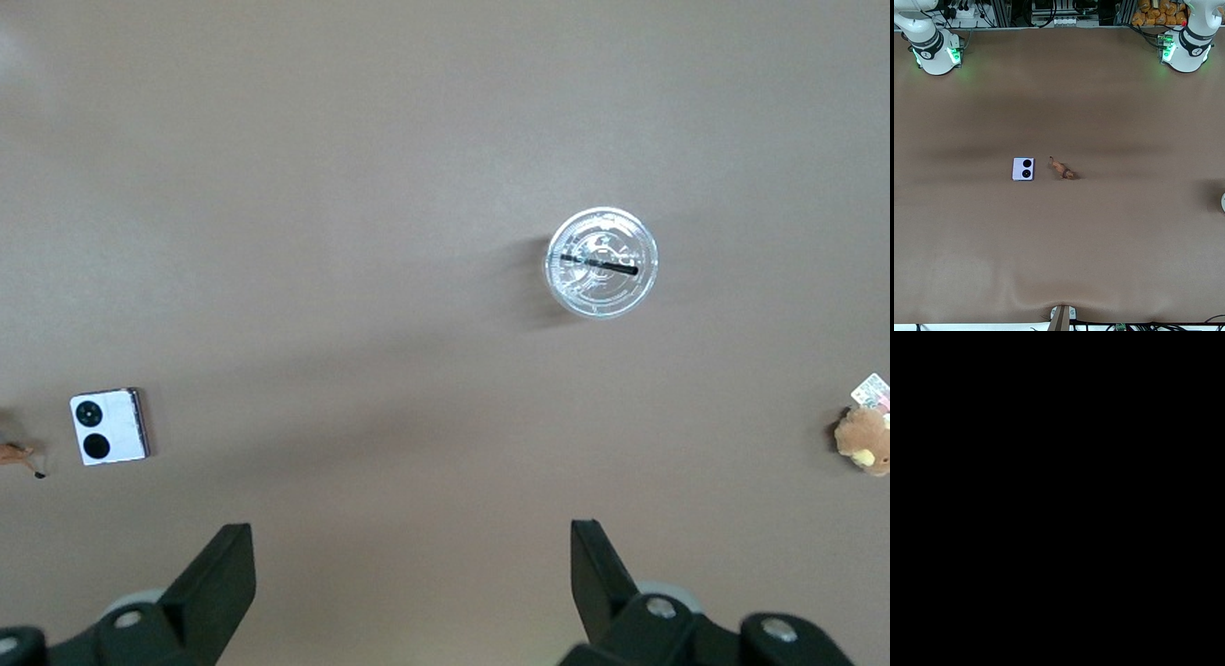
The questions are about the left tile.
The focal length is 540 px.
I need the width of the phone at (109, 427). In meters, please.
0.082 m
